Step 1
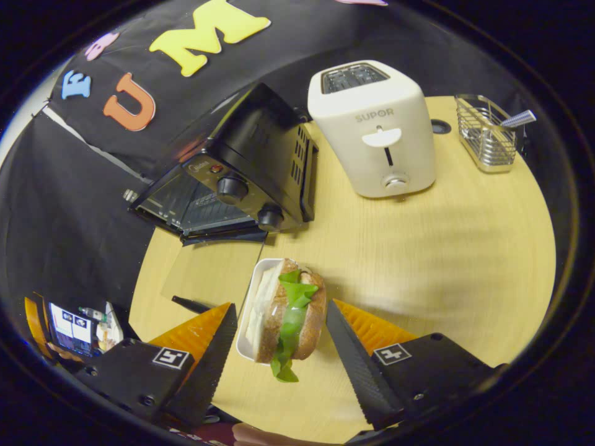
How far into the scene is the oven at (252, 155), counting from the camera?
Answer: Relative to the camera, the oven at (252, 155) sits at a depth of 20.7 centimetres.
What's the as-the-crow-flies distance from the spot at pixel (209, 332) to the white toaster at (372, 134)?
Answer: distance from the spot at pixel (209, 332) to the white toaster at (372, 134) is roughly 22.1 centimetres
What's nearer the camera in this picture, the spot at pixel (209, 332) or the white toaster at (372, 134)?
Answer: Of the spot at pixel (209, 332) and the white toaster at (372, 134), the camera is closer to the spot at pixel (209, 332).
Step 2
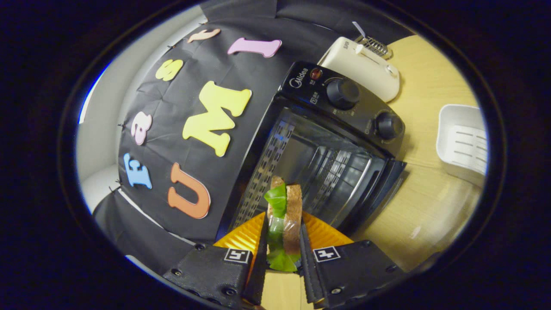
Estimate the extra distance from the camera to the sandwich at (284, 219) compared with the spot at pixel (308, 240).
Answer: Relative to the spot at pixel (308, 240), the sandwich at (284, 219) is further back by 3.1 centimetres.
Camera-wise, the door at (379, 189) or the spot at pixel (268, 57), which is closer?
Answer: The nearer to the camera, of the door at (379, 189) and the spot at pixel (268, 57), is the door at (379, 189).
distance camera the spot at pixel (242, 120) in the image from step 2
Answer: The camera sees the spot at pixel (242, 120) in the image from step 2 at a depth of 57.2 centimetres.
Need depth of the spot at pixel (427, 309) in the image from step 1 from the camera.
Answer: The spot at pixel (427, 309) in the image from step 1 has a depth from the camera of 16.4 centimetres.
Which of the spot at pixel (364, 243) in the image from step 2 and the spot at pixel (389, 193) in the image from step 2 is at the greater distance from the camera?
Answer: Measured from the camera, the farther of the spot at pixel (364, 243) in the image from step 2 and the spot at pixel (389, 193) in the image from step 2 is the spot at pixel (389, 193) in the image from step 2.
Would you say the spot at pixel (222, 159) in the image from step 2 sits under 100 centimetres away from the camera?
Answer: Yep.
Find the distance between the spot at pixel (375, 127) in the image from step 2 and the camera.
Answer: The depth of the spot at pixel (375, 127) in the image from step 2 is 12.3 centimetres.
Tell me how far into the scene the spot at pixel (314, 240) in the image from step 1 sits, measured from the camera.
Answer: As far as I can tell, the spot at pixel (314, 240) in the image from step 1 is 28.7 centimetres from the camera.
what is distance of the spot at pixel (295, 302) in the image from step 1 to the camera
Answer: The range from the camera to the spot at pixel (295, 302) in the image from step 1 is 12.9 centimetres.
